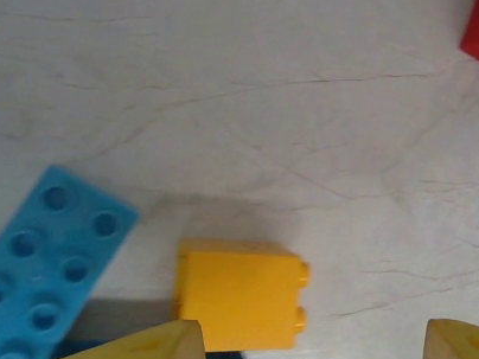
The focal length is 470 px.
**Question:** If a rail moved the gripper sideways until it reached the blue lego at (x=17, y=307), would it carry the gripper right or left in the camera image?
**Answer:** Left

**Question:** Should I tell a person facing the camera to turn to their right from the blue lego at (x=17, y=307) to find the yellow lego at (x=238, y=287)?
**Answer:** No

